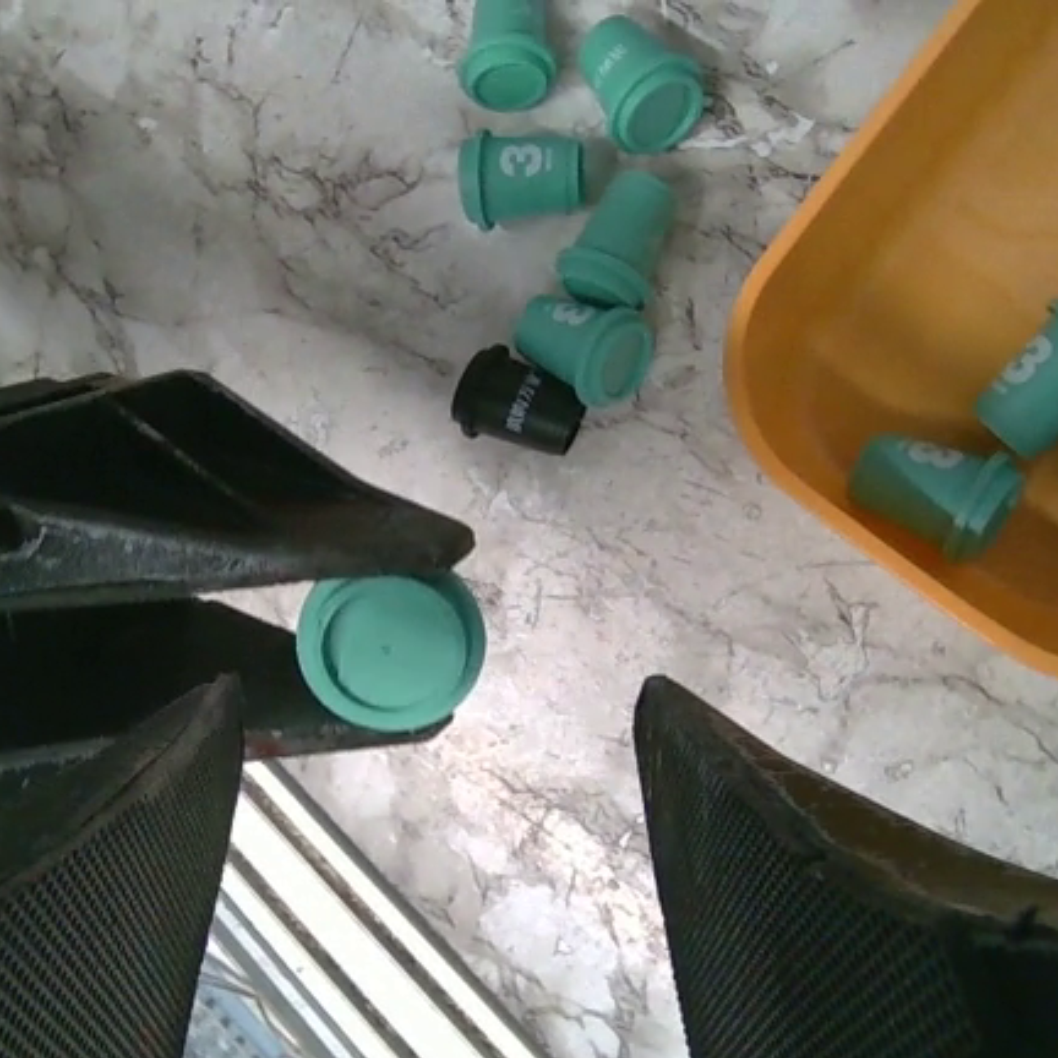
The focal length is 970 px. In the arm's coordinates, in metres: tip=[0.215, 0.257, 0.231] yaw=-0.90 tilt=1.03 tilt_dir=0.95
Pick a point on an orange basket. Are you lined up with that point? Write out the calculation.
Orange basket: at (1039, 165)
Where the gripper would land if lowered vertically: (690, 694)
Offset right in the picture ≈ 0.117 m
Offset up in the picture ≈ 0.166 m
Picture right, in the arm's axes = (cos(yaw), sin(yaw)) = (cos(-0.90), sin(-0.90)) = (0.622, -0.783)
Picture up, in the arm's axes = (-sin(yaw), cos(yaw)) = (0.783, 0.622)
Move = offset right · picture right + offset up · picture up = 0.117 · (0.622, -0.783) + 0.166 · (0.783, 0.622) = (0.203, 0.012) m
Goal = tip + move = (0.215, 0.257) + (0.203, 0.012) = (0.418, 0.269) m
Distance to move = √(0.203² + 0.012²) = 0.203 m
Lined up (within 0.02 m)? 0.203 ≥ 0.02, so no
